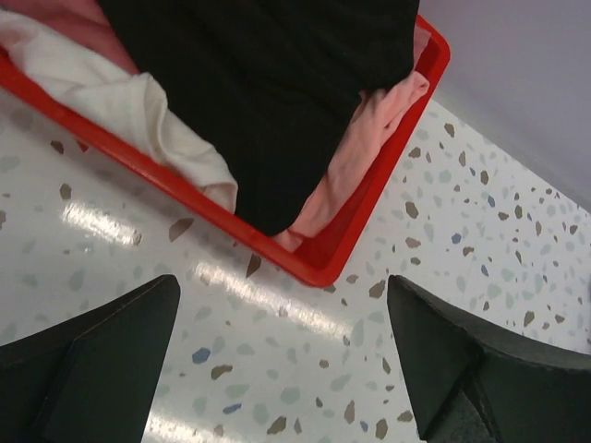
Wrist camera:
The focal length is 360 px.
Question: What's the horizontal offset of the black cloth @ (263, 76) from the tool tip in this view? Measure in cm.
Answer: left by 1.8 centimetres

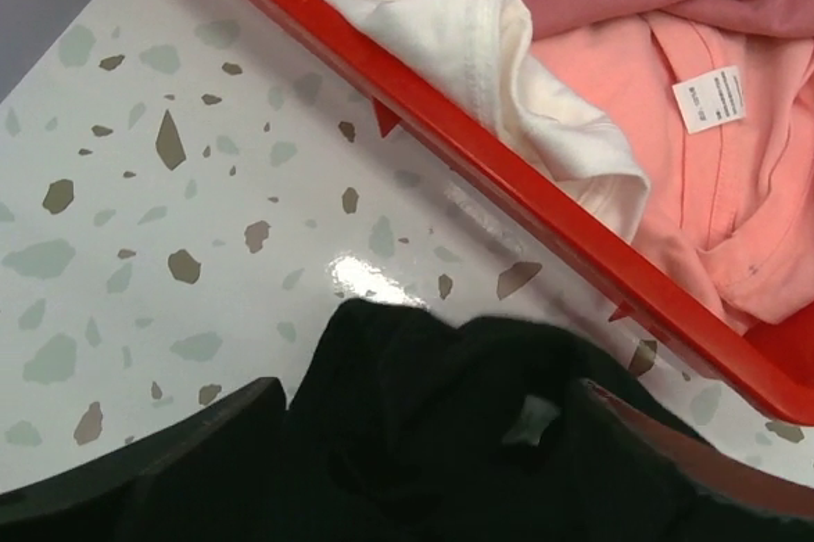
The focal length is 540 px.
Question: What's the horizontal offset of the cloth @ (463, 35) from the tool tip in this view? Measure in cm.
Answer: right by 1.3 centimetres

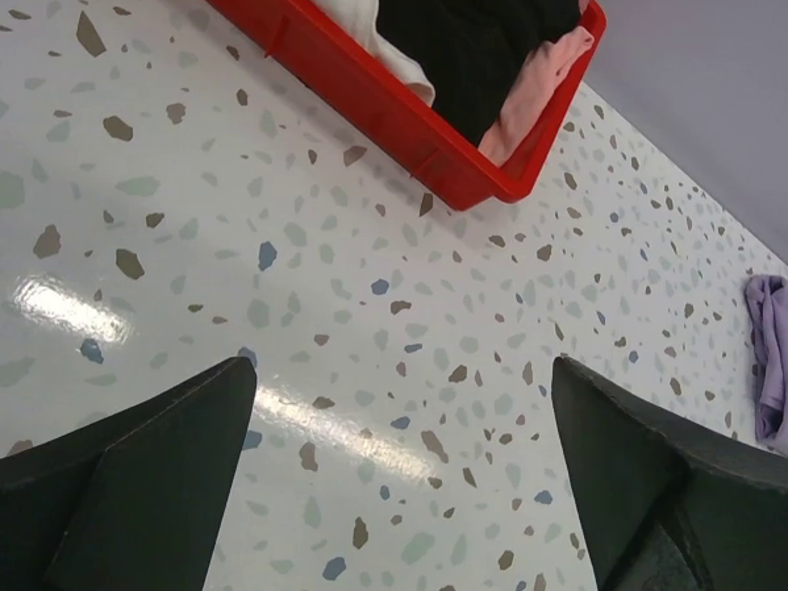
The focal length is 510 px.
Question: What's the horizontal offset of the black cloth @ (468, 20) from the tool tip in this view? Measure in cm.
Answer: right by 4.1 centimetres

